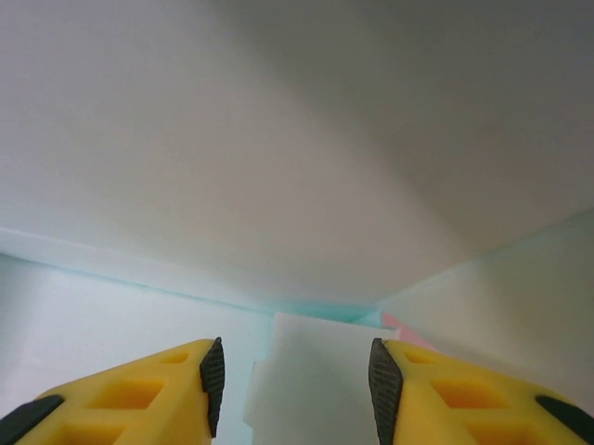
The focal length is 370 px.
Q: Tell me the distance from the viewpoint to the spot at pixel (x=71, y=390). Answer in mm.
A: 66 mm
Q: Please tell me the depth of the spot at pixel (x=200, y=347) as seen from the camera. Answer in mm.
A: 85 mm
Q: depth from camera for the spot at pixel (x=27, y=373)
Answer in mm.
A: 141 mm
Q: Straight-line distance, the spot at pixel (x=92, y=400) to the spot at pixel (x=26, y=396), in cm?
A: 10.7 cm
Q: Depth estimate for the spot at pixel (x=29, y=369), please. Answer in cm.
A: 14.1 cm
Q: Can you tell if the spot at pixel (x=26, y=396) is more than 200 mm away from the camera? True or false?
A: false
